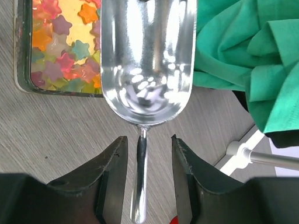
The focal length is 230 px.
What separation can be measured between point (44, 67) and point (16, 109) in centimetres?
5.2

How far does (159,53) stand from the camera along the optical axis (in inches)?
5.50

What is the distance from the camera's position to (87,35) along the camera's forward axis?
26.6 centimetres

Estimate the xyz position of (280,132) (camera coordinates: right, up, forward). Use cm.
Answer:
(14.5, -2.3, 24.8)

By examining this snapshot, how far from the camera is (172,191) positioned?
383mm

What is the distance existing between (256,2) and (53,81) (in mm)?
268

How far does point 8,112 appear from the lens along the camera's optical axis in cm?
22.4

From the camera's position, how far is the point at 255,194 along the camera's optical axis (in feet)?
0.118

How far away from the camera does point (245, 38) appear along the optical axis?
311 mm

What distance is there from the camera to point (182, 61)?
5.51 inches

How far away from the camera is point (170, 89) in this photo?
143 mm

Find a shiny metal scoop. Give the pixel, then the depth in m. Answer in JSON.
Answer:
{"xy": [147, 52], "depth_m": 0.140}

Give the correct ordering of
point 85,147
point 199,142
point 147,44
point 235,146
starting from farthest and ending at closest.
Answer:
point 235,146 → point 199,142 → point 85,147 → point 147,44

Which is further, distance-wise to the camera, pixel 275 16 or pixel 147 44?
pixel 275 16

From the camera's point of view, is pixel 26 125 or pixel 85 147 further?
pixel 85 147

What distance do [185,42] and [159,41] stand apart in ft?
0.052

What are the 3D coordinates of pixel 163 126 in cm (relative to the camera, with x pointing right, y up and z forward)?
(2.2, -2.3, 36.2)

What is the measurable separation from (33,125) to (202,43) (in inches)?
9.80
